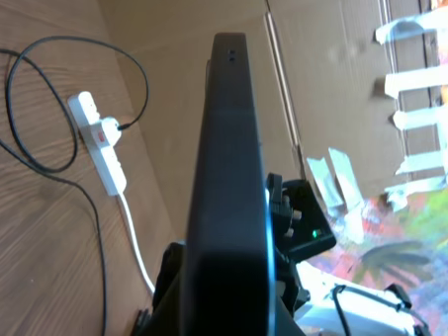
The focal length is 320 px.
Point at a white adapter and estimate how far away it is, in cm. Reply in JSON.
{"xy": [101, 133], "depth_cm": 58.0}
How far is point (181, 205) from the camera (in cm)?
100.8
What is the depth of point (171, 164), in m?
0.982
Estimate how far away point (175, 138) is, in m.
0.964
